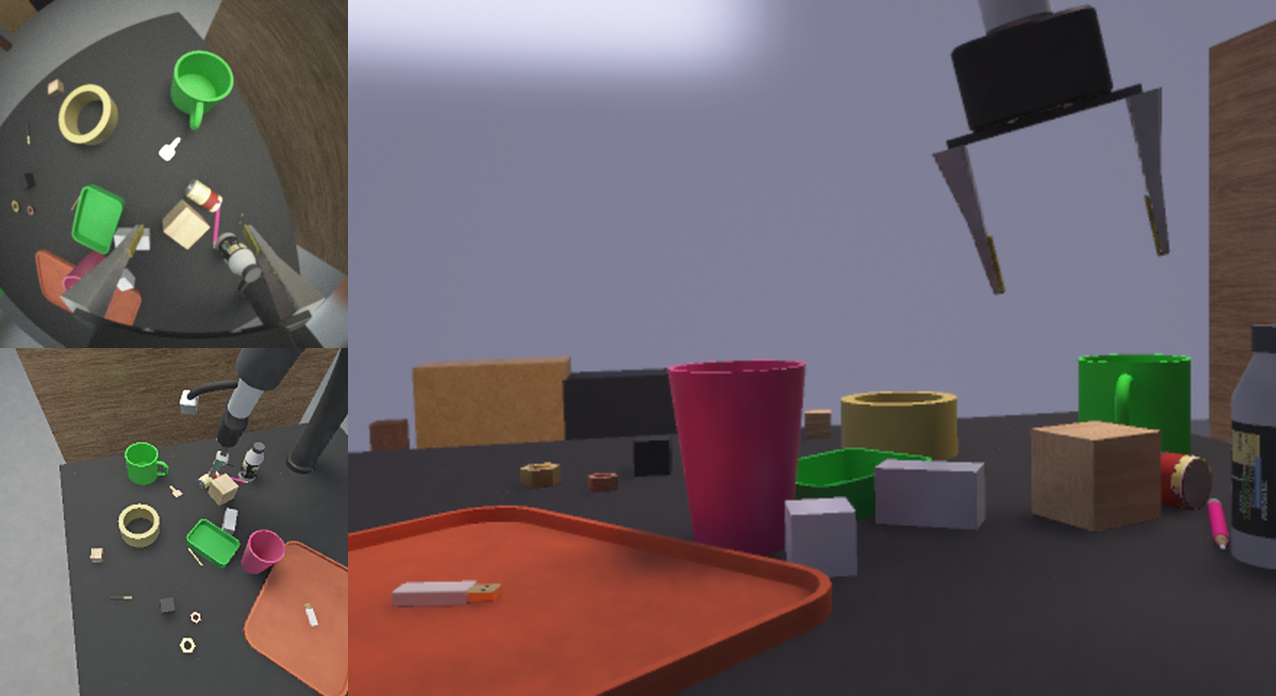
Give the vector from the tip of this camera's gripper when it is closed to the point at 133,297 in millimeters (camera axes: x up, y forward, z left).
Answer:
(-248, 157, 124)

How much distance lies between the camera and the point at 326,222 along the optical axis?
32.5 centimetres

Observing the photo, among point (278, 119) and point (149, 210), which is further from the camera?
point (278, 119)

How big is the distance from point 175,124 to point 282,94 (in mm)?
297

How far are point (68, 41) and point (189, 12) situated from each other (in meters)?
1.087

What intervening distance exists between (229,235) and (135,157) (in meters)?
0.239

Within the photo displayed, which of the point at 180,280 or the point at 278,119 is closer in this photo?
the point at 180,280

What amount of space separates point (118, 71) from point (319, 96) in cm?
41.9

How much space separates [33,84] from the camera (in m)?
0.833

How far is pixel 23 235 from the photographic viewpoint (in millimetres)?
265

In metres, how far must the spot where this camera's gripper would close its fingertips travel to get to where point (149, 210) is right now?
0.159

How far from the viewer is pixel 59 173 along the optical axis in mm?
265

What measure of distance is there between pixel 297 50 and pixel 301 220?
0.582m

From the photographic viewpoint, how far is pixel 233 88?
28.0 centimetres

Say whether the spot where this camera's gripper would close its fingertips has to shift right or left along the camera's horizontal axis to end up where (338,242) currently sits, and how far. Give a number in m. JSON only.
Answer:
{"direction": "right", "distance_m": 0.509}

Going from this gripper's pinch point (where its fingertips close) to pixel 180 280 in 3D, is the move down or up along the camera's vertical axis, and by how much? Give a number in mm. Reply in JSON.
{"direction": "down", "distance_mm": 190}

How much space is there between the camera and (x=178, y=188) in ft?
0.946

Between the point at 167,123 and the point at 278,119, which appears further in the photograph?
the point at 278,119

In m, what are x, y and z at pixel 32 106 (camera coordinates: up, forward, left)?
(0.152, 0.242, 0.328)

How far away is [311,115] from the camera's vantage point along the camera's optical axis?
25.3 centimetres

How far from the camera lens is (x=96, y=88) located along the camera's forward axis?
0.699ft

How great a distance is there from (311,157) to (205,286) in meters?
0.438

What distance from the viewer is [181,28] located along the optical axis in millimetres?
256

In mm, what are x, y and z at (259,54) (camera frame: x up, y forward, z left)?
(312, 285, -212)

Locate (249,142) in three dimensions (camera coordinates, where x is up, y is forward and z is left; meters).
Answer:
(0.064, 0.293, -0.152)
